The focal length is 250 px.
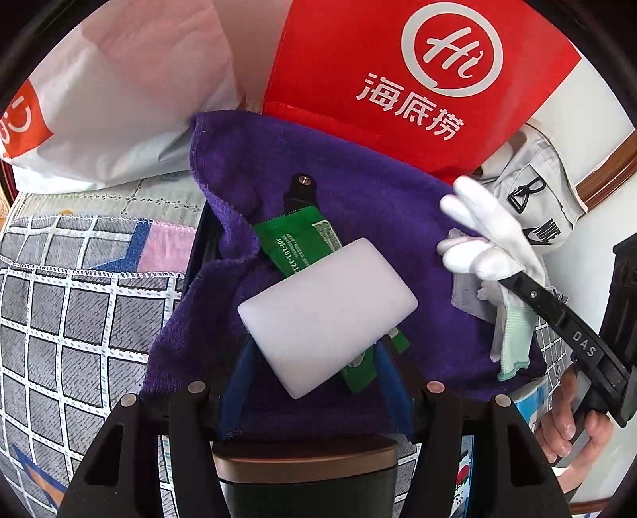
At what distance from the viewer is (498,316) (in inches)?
8.06

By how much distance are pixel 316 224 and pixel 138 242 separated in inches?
4.98

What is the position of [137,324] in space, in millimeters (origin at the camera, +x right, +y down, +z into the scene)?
(-104, 28, 115)

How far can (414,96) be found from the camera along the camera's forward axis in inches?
5.47

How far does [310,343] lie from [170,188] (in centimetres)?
15.2

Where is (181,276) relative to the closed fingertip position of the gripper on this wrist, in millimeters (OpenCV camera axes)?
(-82, -35, 5)

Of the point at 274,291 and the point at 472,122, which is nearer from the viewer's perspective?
the point at 274,291

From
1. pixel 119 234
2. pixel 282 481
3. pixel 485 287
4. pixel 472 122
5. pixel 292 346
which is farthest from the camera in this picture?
pixel 485 287

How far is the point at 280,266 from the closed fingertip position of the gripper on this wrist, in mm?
50

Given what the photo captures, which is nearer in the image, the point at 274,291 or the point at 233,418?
the point at 233,418

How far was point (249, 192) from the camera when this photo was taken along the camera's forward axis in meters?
0.151

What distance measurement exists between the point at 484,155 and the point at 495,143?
2.0 centimetres

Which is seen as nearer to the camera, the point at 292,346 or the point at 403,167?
the point at 292,346

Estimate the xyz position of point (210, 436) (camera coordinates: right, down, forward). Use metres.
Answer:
(-0.033, 0.050, 0.060)

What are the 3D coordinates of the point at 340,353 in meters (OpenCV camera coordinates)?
(0.012, 0.034, 0.104)

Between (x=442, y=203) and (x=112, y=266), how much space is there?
24.4 centimetres

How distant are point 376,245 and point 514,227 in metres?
0.114

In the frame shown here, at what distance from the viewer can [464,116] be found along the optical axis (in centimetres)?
14.6

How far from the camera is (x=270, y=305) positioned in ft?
0.356

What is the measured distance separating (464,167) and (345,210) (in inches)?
5.72

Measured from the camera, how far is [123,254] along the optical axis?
12.5 cm

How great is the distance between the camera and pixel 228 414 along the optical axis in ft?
0.226

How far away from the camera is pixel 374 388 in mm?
146

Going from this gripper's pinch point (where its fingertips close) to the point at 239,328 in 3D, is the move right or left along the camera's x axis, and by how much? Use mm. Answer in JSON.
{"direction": "left", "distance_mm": 42}

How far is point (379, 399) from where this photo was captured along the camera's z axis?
142 mm

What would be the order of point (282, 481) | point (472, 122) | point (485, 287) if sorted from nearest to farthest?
point (282, 481) → point (472, 122) → point (485, 287)

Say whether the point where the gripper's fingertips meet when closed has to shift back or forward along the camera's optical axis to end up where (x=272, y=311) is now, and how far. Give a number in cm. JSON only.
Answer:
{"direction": "back", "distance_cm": 2.3}
